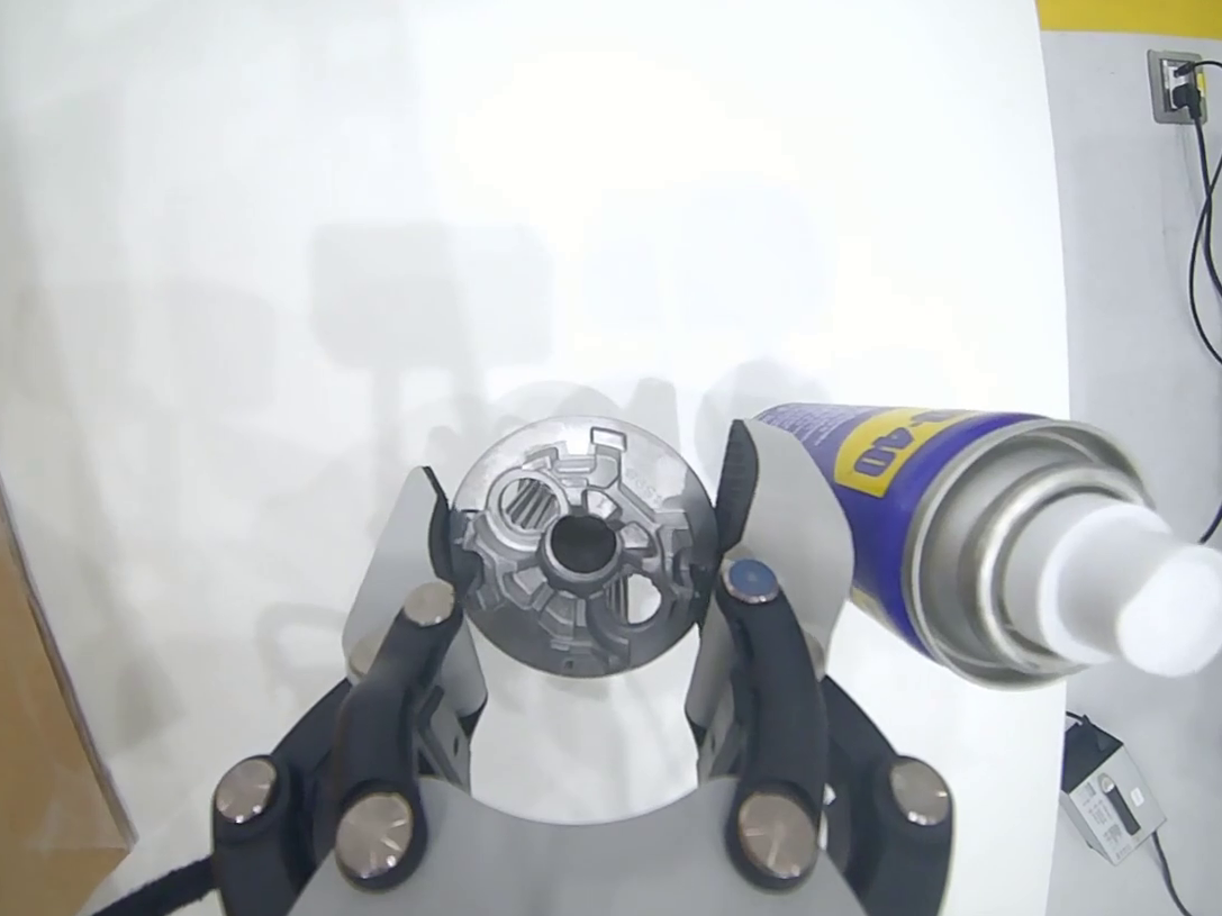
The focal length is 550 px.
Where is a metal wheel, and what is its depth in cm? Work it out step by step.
Location: (575, 567)
Endpoints: (584, 417), (584, 676)
Size in pixels = 676 - 417 = 259 px
True size: about 5.1 cm
Depth = focal length * true size / size in pixels = 550 * 5.1 / 259 = 10.8 cm
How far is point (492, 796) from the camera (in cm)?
18.5
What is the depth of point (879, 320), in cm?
17.1
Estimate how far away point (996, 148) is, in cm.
16.5
